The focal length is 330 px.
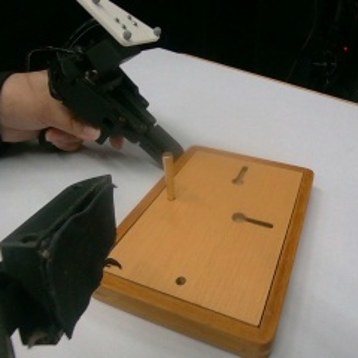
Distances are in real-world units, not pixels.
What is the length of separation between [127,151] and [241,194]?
0.16 metres

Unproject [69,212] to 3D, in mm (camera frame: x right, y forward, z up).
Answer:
(-24, 74, -7)

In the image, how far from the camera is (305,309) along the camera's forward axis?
7.63 inches

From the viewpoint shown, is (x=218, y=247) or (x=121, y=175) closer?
(x=218, y=247)

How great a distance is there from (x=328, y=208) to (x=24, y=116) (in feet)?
0.94

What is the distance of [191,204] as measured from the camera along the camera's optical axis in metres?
0.25

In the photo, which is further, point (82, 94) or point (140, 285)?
point (82, 94)

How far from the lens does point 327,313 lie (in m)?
0.19

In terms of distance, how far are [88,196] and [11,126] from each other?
0.943 feet

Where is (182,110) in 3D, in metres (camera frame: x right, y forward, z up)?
(0.006, 0.448, 0.093)

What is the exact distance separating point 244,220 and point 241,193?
0.03 m

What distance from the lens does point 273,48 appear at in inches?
69.35

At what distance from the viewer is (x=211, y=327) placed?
171 millimetres

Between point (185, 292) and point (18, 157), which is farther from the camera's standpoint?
point (18, 157)

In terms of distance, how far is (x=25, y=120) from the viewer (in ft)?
1.04

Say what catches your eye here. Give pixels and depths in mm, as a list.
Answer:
- thin wooden peg [169, 178]: 257 mm
- board [218, 239]: 219 mm

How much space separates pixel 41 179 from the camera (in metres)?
0.33

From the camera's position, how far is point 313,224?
0.831 ft
